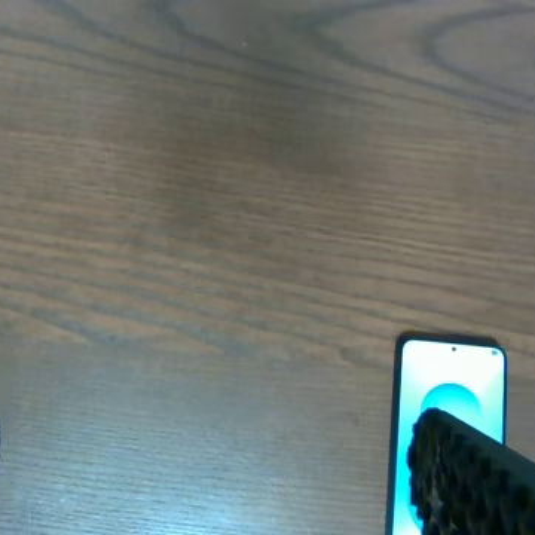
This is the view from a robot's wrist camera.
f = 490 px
Q: The phone, relative to the gripper: left side or right side?
A: right
Q: Forward distance along the tool axis, fingertips to the phone in mm?
A: about 189 millimetres
